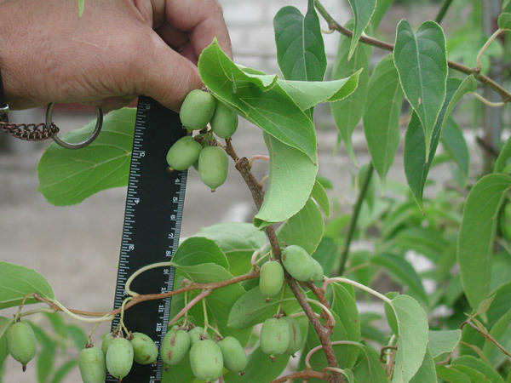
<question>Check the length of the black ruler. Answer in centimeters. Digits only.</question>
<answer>15.5</answer>
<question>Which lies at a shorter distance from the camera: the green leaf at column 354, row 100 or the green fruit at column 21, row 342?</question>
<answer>green fruit</answer>
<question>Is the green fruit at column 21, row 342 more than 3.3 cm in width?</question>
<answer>No.</answer>
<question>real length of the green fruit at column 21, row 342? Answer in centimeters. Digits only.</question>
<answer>2.4</answer>
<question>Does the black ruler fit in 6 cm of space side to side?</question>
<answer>Yes.</answer>
